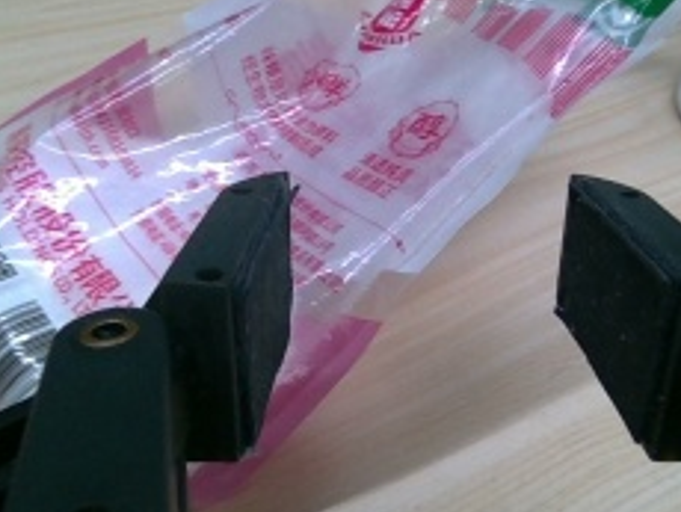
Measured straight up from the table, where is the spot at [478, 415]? About 0.0 centimeters
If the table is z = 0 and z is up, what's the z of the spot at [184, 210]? About 3.9 centimeters
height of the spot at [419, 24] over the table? About 6.3 centimeters
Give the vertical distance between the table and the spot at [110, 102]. About 5.5 centimeters
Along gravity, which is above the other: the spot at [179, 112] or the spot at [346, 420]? The spot at [179, 112]
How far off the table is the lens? About 16.3 centimeters
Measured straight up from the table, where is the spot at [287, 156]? About 4.3 centimeters
